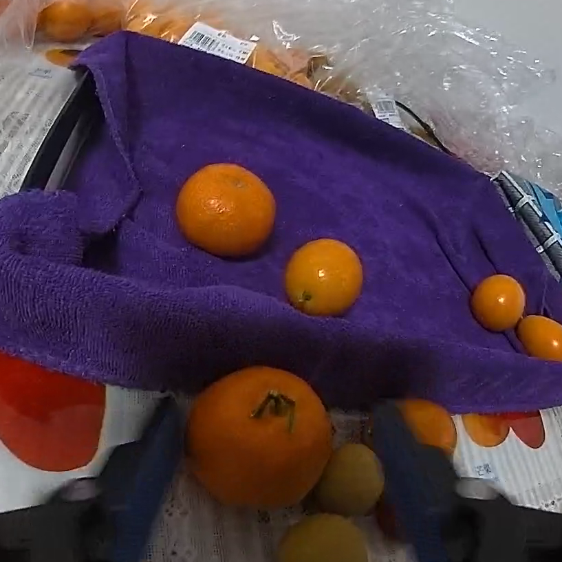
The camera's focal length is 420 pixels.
**What's the actual width across the stemmed orange? No need to be exact.**
roughly 41 mm

**Kindly provide the distance between the stemmed orange at (x=258, y=433) and the small yellow-green fruit at (x=349, y=478). No need to be exact.**
40 mm

